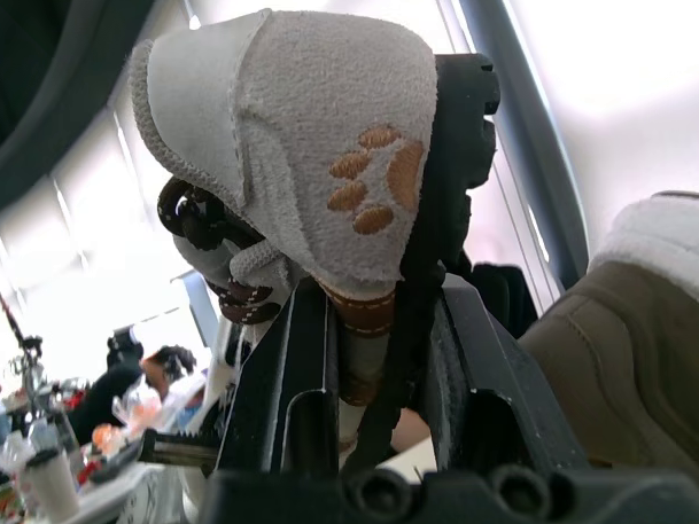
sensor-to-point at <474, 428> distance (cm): 6.5
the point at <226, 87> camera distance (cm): 6.5
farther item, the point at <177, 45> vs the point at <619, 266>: point at <619, 266>
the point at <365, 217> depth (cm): 6.6
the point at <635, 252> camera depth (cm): 15.6
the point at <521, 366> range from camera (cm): 6.7
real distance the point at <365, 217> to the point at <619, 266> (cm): 13.2
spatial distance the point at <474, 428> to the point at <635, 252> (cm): 12.5
